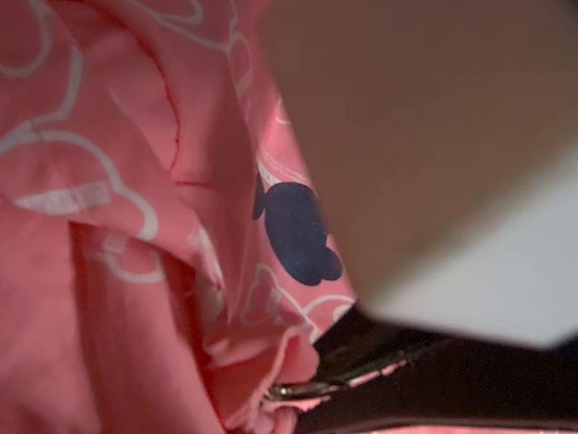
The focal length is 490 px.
* **sensor-to-spot at (359, 427) distance (centimetres):** 13.6
* **the spot at (433, 357) camera range (centimetres):** 12.6
* **the spot at (426, 355) z-depth (centimetres):** 12.7
